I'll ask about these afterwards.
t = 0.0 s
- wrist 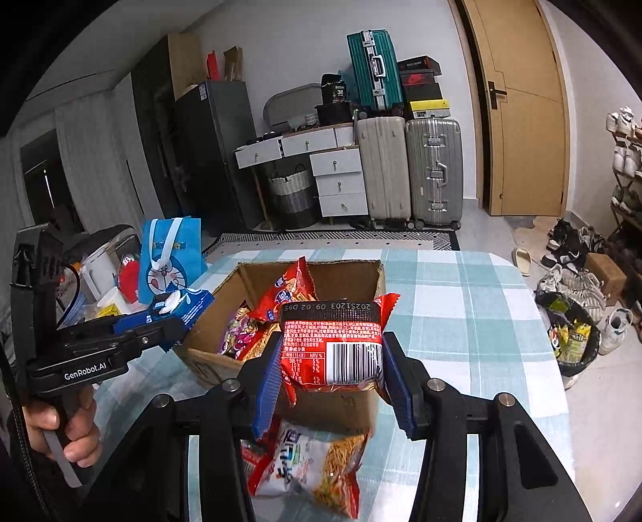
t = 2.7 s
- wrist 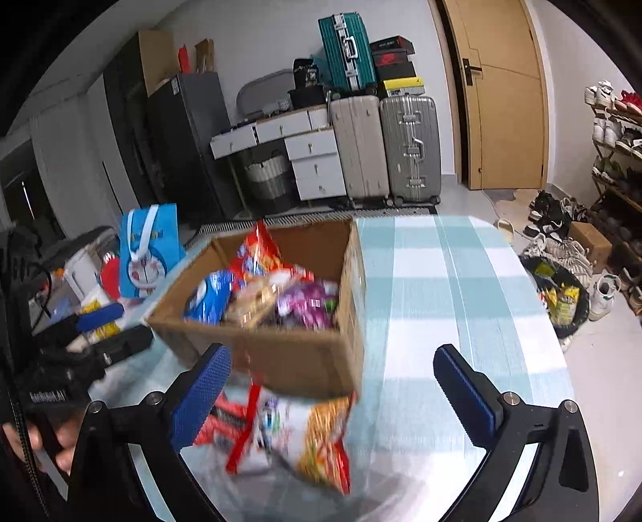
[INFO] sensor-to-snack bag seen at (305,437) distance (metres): 0.15
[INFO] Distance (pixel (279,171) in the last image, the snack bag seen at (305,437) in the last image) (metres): 2.35
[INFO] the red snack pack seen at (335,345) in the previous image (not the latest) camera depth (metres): 0.11
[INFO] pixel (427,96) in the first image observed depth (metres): 1.44
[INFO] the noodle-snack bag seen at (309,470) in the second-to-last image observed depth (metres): 0.15
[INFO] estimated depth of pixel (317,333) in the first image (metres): 0.12
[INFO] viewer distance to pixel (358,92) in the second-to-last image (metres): 1.57
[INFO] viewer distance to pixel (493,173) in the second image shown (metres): 1.94
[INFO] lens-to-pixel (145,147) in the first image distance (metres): 2.28
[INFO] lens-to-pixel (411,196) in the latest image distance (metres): 1.82
